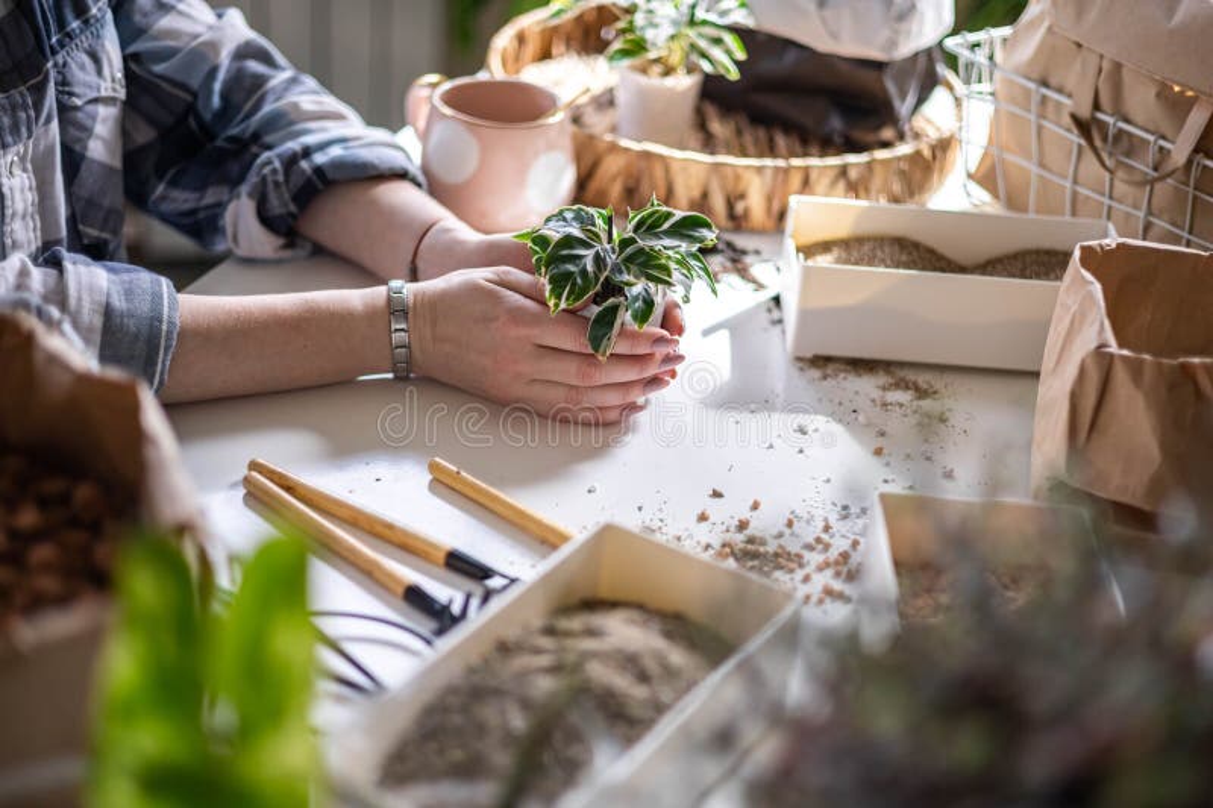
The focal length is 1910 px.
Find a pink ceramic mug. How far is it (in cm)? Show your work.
Location: (493, 149)
Edges: (413, 85), (566, 203)
Size in pixels = sqrt((566 - 413)**2 + (203 - 85)**2) = 193 px
True size ~ 13.5 cm
Depth = focal length * true size / size in pixels = 1910 * 13.5 / 193 = 133.6 cm
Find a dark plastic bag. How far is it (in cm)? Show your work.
Location: (825, 91)
Edges: (704, 82), (922, 100)
Size in pixels = sqrt((922 - 704)**2 + (100 - 82)**2) = 219 px
True size ~ 17.1 cm
Depth = focal length * true size / size in pixels = 1910 * 17.1 / 219 = 149.1 cm
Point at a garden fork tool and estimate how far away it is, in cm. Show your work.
Location: (391, 532)
Edges: (249, 463), (507, 587)
Size in pixels = sqrt((507 - 249)**2 + (587 - 463)**2) = 286 px
True size ~ 15.4 cm
Depth = focal length * true size / size in pixels = 1910 * 15.4 / 286 = 102.8 cm
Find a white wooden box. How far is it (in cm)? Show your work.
Location: (924, 294)
Edges: (784, 285), (1115, 234)
Size in pixels = sqrt((1115 - 784)**2 + (285 - 234)**2) = 335 px
True size ~ 21.4 cm
Depth = focal length * true size / size in pixels = 1910 * 21.4 / 335 = 122.0 cm
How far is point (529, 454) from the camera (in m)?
1.130
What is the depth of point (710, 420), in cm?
117.2
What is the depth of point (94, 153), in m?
1.318
